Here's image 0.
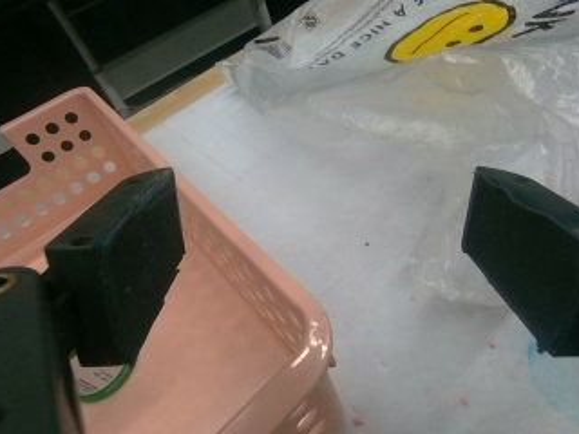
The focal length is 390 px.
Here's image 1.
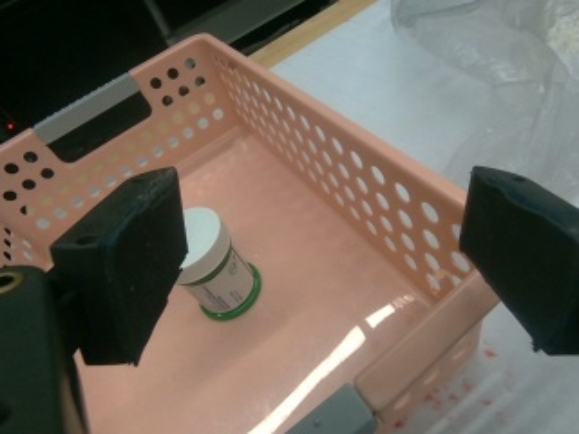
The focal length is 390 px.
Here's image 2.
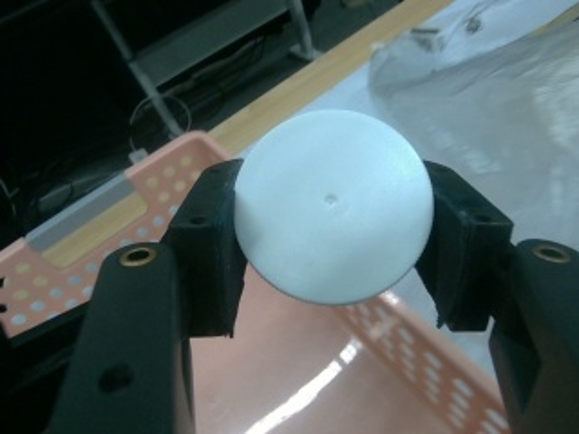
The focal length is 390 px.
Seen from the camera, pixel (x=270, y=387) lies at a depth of 0.242 m.
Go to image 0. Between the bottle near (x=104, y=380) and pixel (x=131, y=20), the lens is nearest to the bottle near (x=104, y=380).
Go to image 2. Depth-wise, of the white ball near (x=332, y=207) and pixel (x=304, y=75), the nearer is the white ball near (x=332, y=207).
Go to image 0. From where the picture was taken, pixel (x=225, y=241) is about 0.157 m away.
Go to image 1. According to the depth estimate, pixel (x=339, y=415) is 0.097 m from the camera.
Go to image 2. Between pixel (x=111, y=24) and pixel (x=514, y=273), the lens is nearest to pixel (x=514, y=273).
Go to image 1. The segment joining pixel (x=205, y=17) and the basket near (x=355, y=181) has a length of 1.607 m.
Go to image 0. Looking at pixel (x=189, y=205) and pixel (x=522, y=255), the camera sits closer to pixel (x=522, y=255).
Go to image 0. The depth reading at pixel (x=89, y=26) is 1.400 m.
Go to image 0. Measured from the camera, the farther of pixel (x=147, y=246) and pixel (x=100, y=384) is pixel (x=100, y=384).
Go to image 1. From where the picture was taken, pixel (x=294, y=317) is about 0.212 m away.
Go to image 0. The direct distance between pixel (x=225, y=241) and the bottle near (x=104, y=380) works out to 0.112 m.
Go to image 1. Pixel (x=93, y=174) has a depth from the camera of 0.315 m.
